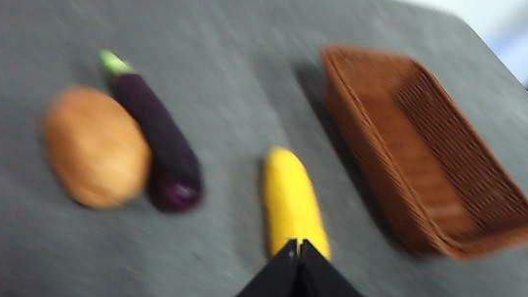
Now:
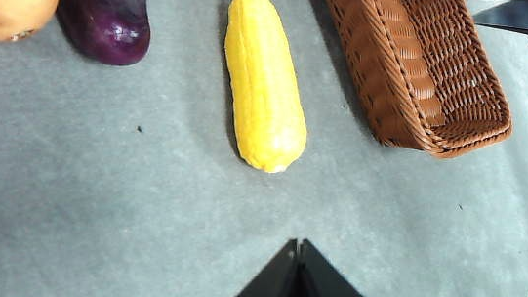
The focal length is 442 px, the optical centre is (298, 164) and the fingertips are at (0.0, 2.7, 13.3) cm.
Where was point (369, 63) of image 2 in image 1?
[387, 190]
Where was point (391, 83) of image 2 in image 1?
[404, 203]
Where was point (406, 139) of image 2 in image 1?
[426, 246]
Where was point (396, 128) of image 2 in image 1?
[417, 239]
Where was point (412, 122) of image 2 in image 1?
[425, 230]
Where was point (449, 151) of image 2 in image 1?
[468, 252]
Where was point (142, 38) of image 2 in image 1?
[198, 191]
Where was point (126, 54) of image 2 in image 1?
[186, 204]
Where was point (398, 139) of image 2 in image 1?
[422, 248]
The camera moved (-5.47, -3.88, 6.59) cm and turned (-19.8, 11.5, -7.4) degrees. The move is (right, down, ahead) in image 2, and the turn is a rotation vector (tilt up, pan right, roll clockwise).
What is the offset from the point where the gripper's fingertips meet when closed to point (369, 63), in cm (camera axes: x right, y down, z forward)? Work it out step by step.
Match in image 1: (387, 190)
Lens distortion: small
Corrected for the turn = (387, 190) rotated by (19.8, -11.5, 7.4) degrees = (304, 40)
Disparity in x = 304 − 369 = -65 px
Pixels from centre = 304 − 298 = 6 px
Depth = (focal length × move right − pixels from centre × move ahead) ÷ disparity = (442 × (-5.47) − 6 × 6.59) ÷ (-65) = (-2417.74 − 39.54) ÷ (-65) = -2457.28 ÷ (-65) = 37.8 cm
Right of the camera = (x − centre x) × depth ÷ focal length = (369 − 298) × 37.8 ÷ 442 = 6.1 cm
Down from the camera = (y − centre y) × depth ÷ focal length = (63 − 164) × 37.8 ÷ 442 = -8.6 cm
From the fingertips = (right, down, depth) − fingertips = (6.1, -8.6, 37.8) − (0.0, 2.7, 13.3) = (6.1, -11.3, 24.5) cm
Would closing now pinch that exact spot? no
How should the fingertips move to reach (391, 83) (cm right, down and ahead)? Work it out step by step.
Match in image 1: (404, 203)
Lens distortion: small
Corrected for the turn = (404, 203) rotated by (19.8, -11.5, 7.4) degrees = (318, 56)
Disparity in x = 318 − 391 = -73 px
Pixels from centre = 318 − 298 = 20 px
Depth = (focal length × move right − pixels from centre × move ahead) ÷ disparity = (442 × (-5.47) − 20 × 6.59) ÷ (-73) = (-2417.74 − 131.8) ÷ (-73) = -2549.54 ÷ (-73) = 34.9 cm
Right of the camera = (x − centre x) × depth ÷ focal length = (391 − 298) × 34.9 ÷ 442 = 7.3 cm
Down from the camera = (y − centre y) × depth ÷ focal length = (83 − 164) × 34.9 ÷ 442 = -6.4 cm
From the fingertips = (right, down, depth) − fingertips = (7.3, -6.4, 34.9) − (0.0, 2.7, 13.3) = (7.3, -9.1, 21.6) cm
Would closing now pinch that exact spot? no
